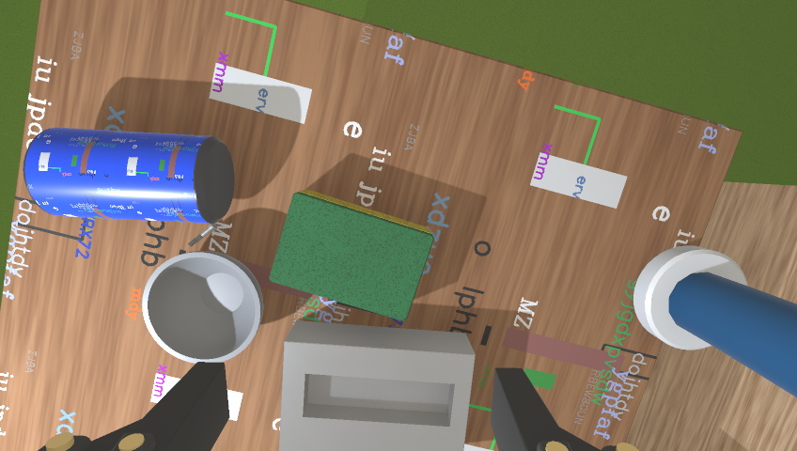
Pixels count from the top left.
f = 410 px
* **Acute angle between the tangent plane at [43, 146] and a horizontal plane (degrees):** 35°
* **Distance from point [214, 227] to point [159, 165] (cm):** 7.9 cm
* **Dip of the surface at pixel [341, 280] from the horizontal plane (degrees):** 0°
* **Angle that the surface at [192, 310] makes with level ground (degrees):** 44°
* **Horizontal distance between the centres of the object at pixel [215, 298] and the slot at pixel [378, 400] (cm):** 15.7 cm
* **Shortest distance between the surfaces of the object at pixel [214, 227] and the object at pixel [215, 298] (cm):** 1.6 cm
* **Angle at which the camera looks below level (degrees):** 81°
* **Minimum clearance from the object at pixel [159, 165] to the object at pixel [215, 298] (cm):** 2.1 cm
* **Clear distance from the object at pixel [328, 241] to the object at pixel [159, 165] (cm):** 4.9 cm
